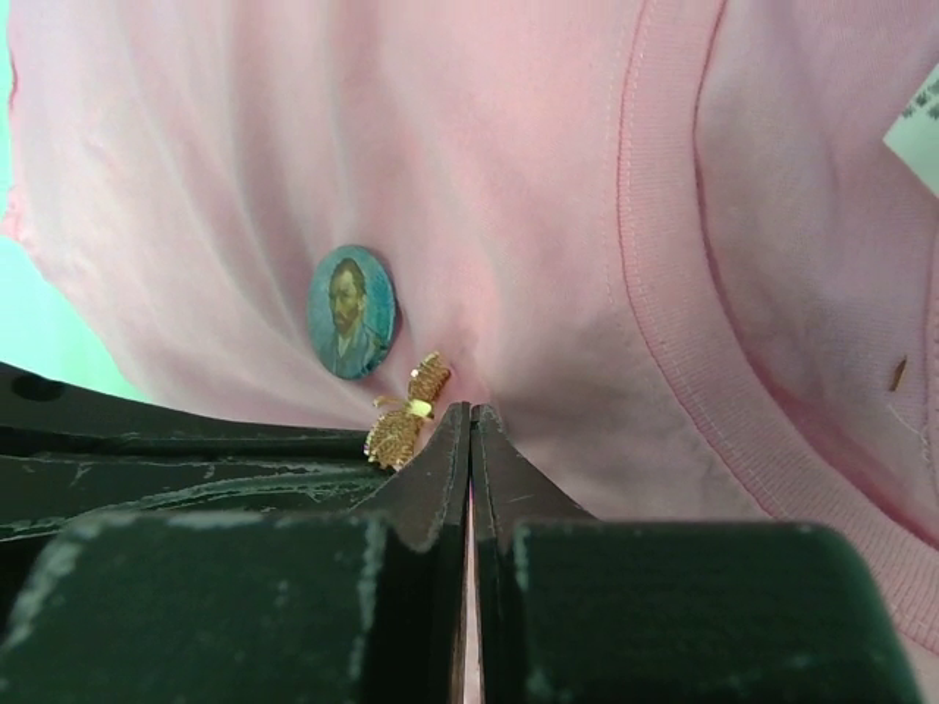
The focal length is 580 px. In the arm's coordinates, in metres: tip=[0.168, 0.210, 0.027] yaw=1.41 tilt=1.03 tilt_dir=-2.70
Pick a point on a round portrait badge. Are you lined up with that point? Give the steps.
Round portrait badge: pixel (349, 307)
Going straight down, the gripper lands at: (497, 414)
Error right in the image: about -0.059 m
Error up in the image: about 0.029 m
Image right, in the arm's axes = (cos(yaw), sin(yaw)) = (cos(1.41), sin(1.41)) = (0.160, 0.987)
Image up, in the arm's axes = (-sin(yaw), cos(yaw)) = (-0.987, 0.160)
Move = error right * image right + error up * image up = -0.059 * (0.160, 0.987) + 0.029 * (-0.987, 0.160) = (-0.038, -0.054) m
Target = tip + move = (0.168, 0.210) + (-0.038, -0.054) = (0.130, 0.156) m
Distance to move = sqrt((-0.038)^2 + (-0.054)^2) = 0.066 m
Lined up (within 0.02 m)? 0.066 >= 0.02, so no
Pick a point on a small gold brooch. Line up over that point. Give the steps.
Small gold brooch: pixel (392, 439)
Going straight down, the gripper lands at: (497, 414)
Error right in the image: about -0.013 m
Error up in the image: about -0.004 m
Image right, in the arm's axes = (cos(yaw), sin(yaw)) = (cos(1.41), sin(1.41)) = (0.160, 0.987)
Image up, in the arm's axes = (-sin(yaw), cos(yaw)) = (-0.987, 0.160)
Move = error right * image right + error up * image up = -0.013 * (0.160, 0.987) + (-0.004) * (-0.987, 0.160) = (0.002, -0.013) m
Target = tip + move = (0.168, 0.210) + (0.002, -0.013) = (0.170, 0.197) m
Distance to move = sqrt(0.002^2 + (-0.013)^2) = 0.013 m
Lined up to begin with (within 0.02 m)? 0.013 < 0.02, so yes
